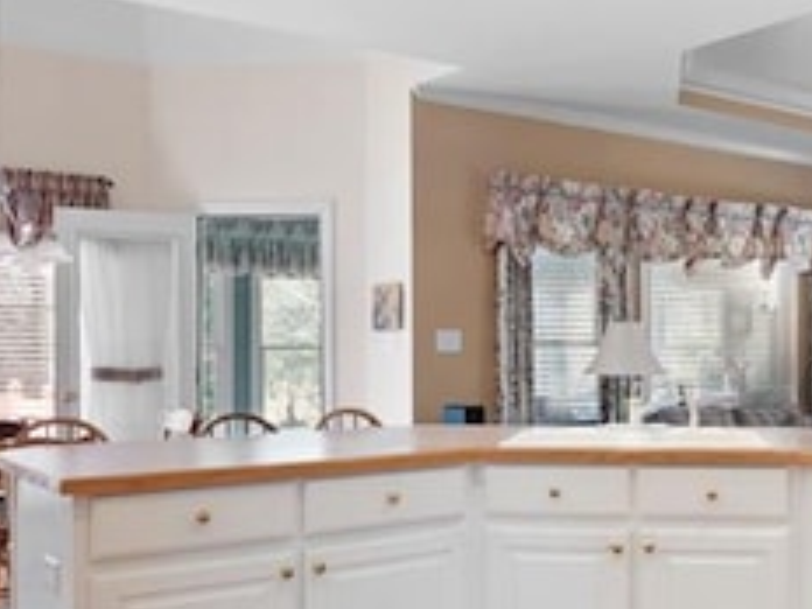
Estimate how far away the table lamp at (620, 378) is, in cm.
380.7
